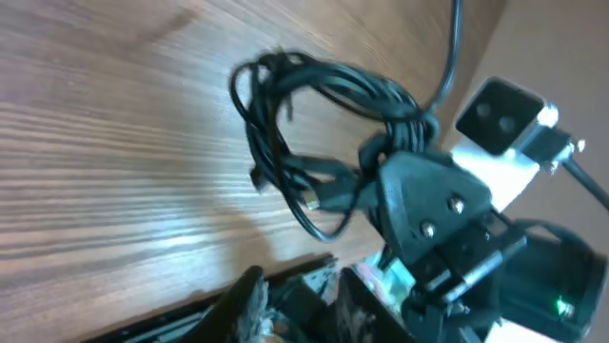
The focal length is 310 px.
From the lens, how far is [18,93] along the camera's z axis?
192mm

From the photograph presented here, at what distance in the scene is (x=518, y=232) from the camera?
17.7 centimetres

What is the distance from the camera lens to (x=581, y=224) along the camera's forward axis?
689mm

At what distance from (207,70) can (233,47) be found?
3.4cm

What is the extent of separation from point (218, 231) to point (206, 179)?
0.078m

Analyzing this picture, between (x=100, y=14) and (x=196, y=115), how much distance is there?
0.342 feet

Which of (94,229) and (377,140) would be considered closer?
(377,140)

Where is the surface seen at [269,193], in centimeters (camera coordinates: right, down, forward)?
(-4.7, 2.8, 41.2)

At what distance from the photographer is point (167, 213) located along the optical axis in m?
0.309

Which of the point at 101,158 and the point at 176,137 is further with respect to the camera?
the point at 176,137

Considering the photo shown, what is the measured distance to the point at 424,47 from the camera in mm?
551

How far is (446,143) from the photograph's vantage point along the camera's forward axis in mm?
861

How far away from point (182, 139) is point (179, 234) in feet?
0.358

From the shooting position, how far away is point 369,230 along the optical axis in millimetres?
736

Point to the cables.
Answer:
[352,88]

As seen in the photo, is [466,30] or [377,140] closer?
[377,140]

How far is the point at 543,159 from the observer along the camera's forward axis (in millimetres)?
183

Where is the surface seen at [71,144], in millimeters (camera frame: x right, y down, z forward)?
(-171, -21, 223)
